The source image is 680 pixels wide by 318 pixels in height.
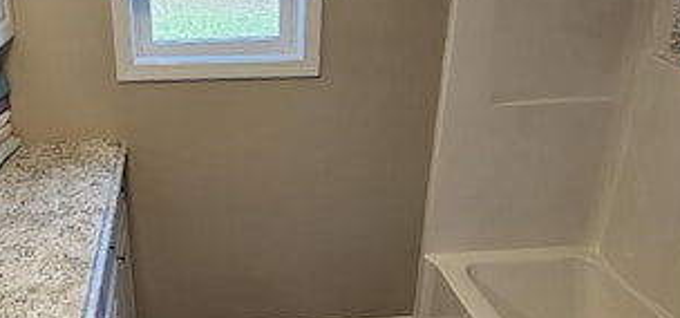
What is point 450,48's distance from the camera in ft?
6.87

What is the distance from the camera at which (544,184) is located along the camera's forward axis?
7.94 feet

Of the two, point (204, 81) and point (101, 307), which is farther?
point (204, 81)

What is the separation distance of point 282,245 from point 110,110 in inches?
31.9

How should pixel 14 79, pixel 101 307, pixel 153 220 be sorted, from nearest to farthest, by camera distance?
pixel 101 307, pixel 14 79, pixel 153 220

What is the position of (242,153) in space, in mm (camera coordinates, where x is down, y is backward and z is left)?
(-20, -2067, 346)

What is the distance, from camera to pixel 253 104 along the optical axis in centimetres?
201

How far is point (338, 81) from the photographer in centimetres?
205

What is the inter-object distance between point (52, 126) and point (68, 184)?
1.19 ft

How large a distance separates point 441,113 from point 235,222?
2.67 feet

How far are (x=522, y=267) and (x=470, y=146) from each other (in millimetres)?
519

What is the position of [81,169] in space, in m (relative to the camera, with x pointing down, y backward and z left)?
(0.03, -1.70, 0.78)

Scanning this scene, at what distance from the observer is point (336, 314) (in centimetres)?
245

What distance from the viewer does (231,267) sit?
2.24m

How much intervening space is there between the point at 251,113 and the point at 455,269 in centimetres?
94

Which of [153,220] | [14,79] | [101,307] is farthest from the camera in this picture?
[153,220]

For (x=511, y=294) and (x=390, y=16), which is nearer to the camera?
(x=390, y=16)

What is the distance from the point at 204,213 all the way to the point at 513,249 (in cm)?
118

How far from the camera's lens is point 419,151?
2.25 m

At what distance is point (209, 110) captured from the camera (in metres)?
1.97

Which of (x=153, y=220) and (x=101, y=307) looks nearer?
(x=101, y=307)

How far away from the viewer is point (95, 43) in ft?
5.83

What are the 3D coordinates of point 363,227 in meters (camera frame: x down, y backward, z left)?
(0.25, -2.32, -0.07)
